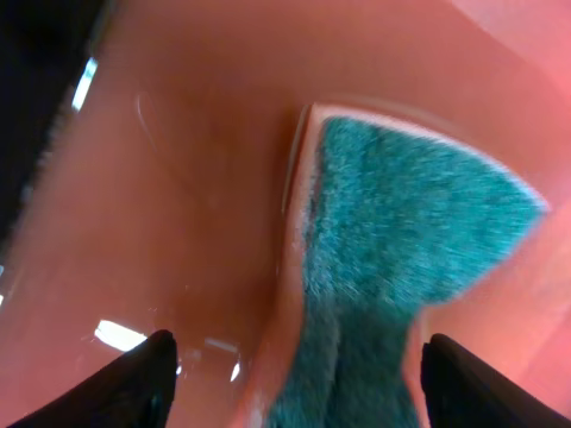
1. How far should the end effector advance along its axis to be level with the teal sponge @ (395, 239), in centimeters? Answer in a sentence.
Ignoring sideways offset, the teal sponge @ (395, 239) is ahead of the fingertips along the tool axis by 1.3 cm.
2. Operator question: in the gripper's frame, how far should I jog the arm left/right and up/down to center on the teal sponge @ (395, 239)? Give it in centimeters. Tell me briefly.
It's 2.4 cm to the right and 2.5 cm up.
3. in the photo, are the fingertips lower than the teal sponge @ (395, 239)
Yes.
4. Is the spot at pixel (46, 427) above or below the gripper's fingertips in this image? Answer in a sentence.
In the image, the spot at pixel (46, 427) is below the gripper's fingertips.
